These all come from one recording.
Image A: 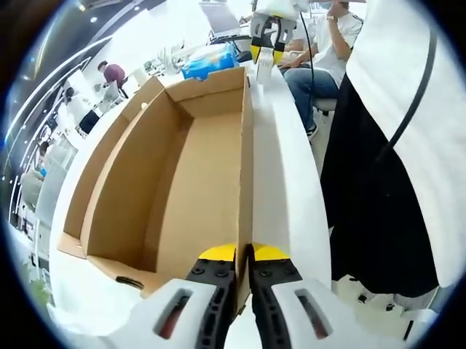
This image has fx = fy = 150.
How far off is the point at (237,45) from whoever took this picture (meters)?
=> 0.500m.
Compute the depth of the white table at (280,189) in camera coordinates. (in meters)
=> 0.183m.
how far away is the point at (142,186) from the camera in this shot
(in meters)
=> 0.179m.
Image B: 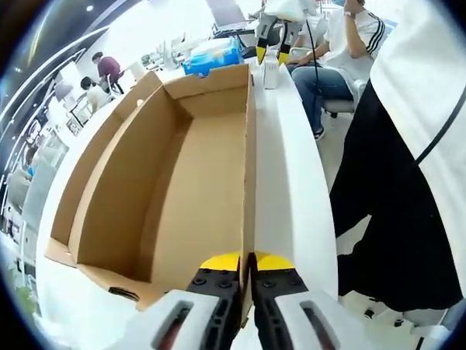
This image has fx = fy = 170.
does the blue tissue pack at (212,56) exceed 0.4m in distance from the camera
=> No.
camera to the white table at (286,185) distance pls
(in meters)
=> 0.185m.
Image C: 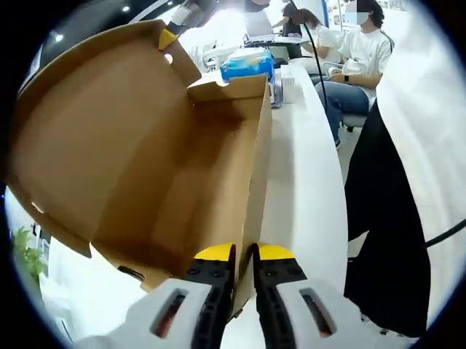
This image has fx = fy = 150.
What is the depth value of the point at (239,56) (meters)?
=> 0.229m.
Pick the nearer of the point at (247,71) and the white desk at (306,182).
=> The white desk at (306,182).
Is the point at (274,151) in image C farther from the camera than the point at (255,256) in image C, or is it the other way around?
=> The point at (274,151) in image C.
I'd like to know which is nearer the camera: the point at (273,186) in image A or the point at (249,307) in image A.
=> The point at (249,307) in image A.
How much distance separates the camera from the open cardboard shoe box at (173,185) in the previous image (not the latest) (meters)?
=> 0.213m.
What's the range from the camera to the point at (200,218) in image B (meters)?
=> 0.178m.
